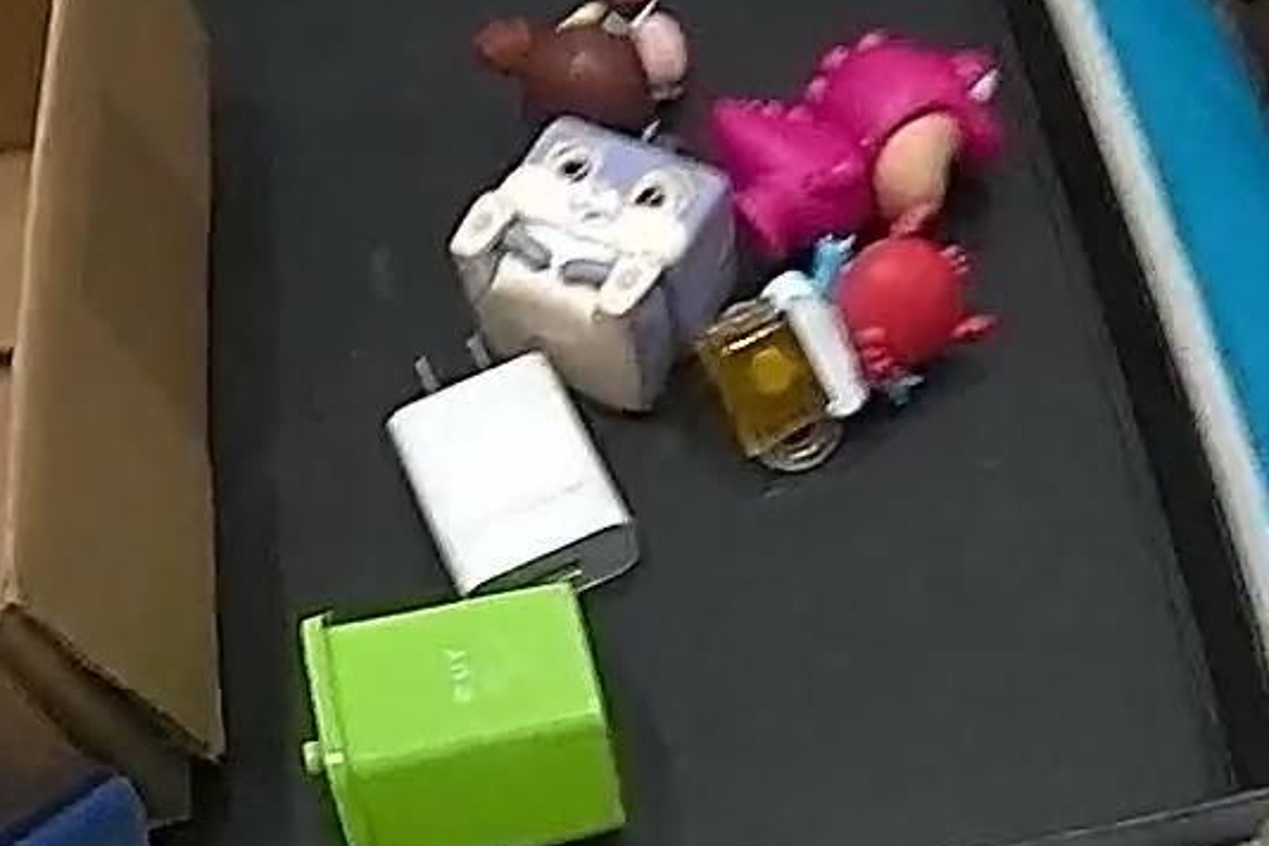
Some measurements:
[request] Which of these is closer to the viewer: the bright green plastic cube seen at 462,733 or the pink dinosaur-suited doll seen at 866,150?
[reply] bright green plastic cube
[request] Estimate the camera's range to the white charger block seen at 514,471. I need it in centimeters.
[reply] 35.7
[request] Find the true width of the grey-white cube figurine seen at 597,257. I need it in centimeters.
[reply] 5.6
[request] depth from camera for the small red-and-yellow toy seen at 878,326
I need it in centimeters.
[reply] 36.6
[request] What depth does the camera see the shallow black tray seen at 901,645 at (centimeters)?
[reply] 35.2
